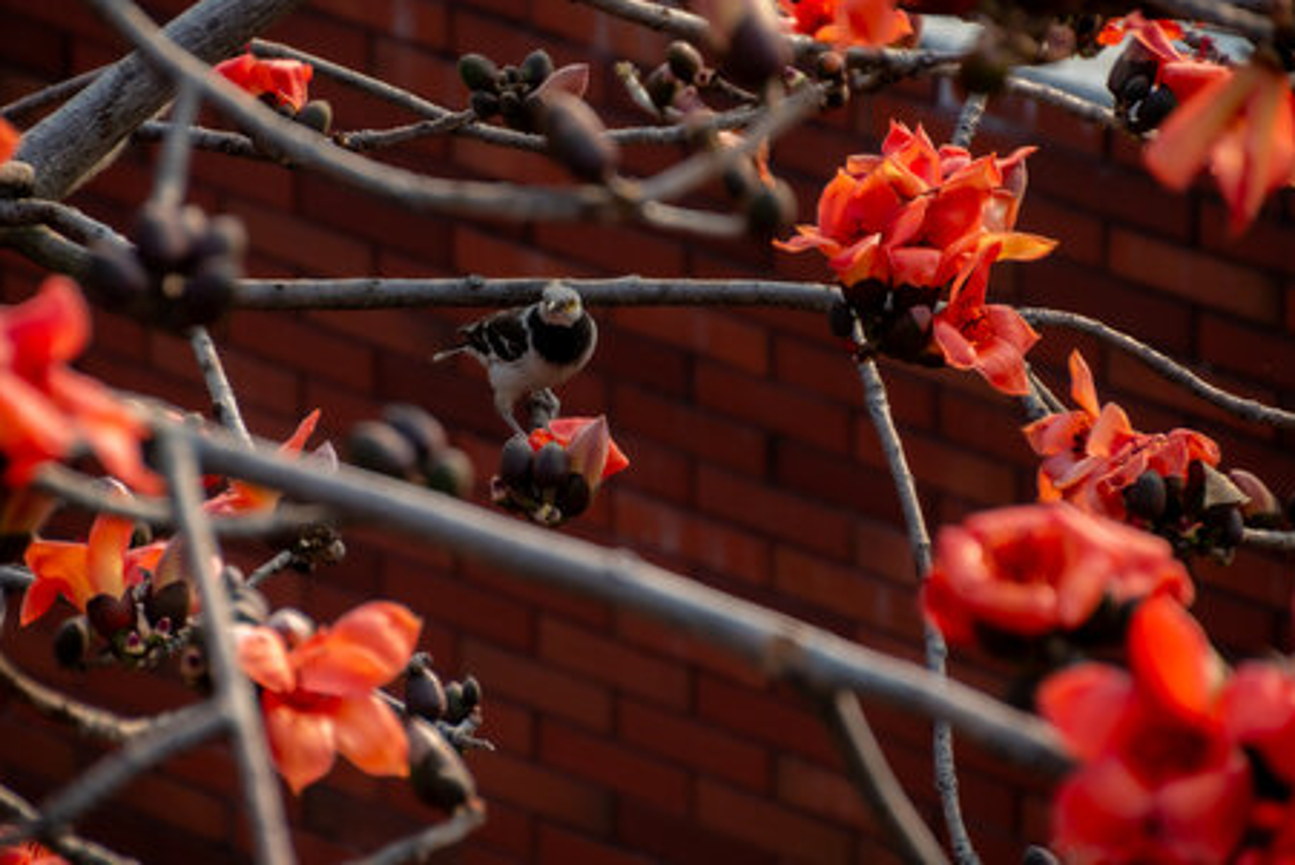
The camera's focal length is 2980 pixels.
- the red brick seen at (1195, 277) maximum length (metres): 0.21
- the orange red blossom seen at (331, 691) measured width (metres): 0.10
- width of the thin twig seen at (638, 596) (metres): 0.02
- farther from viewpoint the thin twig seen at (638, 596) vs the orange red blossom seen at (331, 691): orange red blossom
